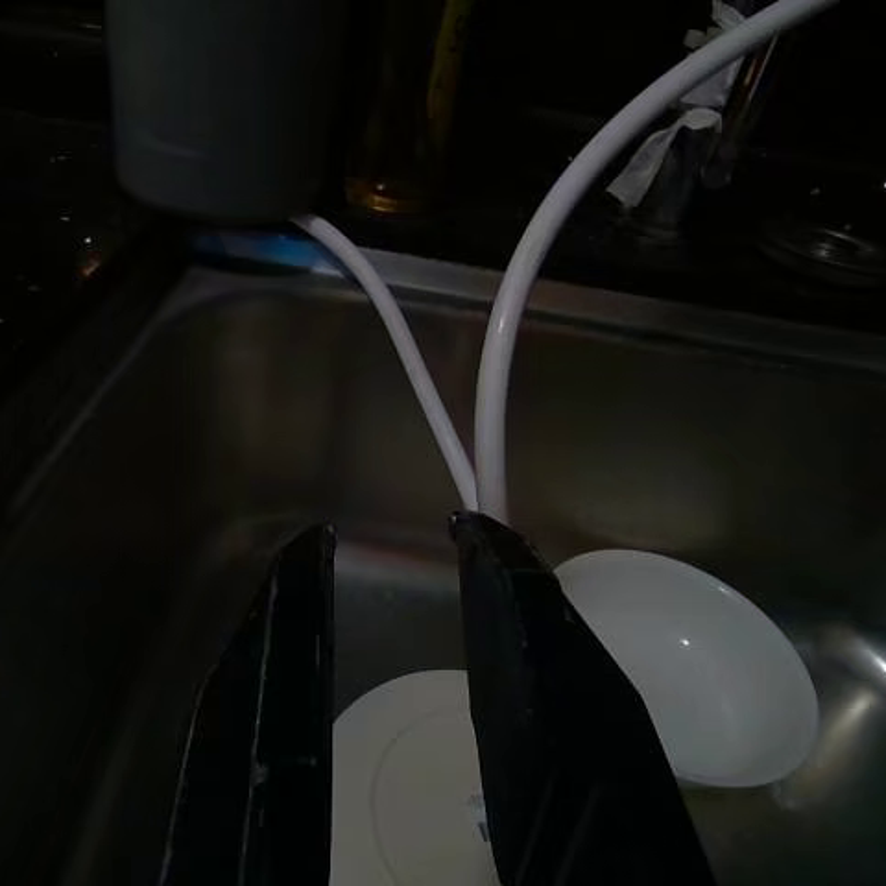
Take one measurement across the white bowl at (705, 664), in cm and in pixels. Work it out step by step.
True span: about 13.2 cm
Endpoints: (638, 553), (776, 779)
Span in the image = sqrt((776 - 638)^2 + (779 - 553)^2) = 265 px
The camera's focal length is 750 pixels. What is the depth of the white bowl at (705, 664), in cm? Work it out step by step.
Distance = focal length * true span / span in the image = 750 * 13.2 / 265 = 37.4 cm
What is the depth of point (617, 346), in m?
0.41
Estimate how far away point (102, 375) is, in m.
0.30
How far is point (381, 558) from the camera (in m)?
0.44
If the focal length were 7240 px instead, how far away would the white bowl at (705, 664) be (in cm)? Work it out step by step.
Distance = focal length * true span / span in the image = 7240 * 13.2 / 265 = 360.6 cm
